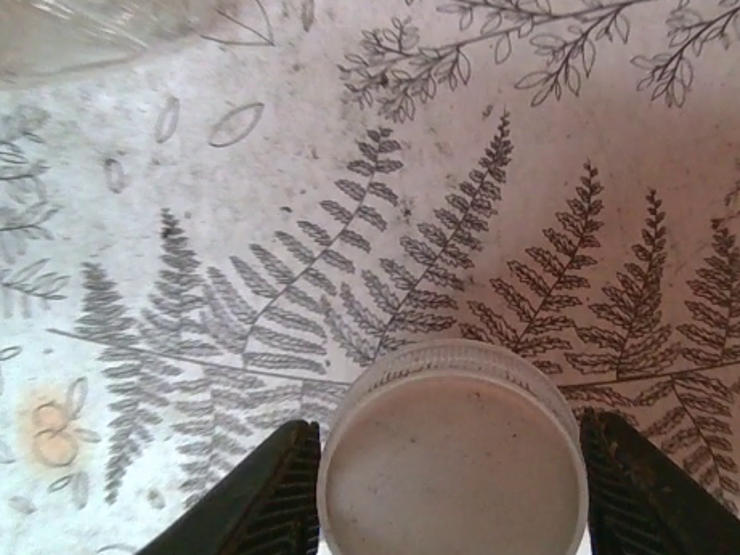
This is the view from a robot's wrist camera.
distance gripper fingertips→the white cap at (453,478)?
about 0.4 inches
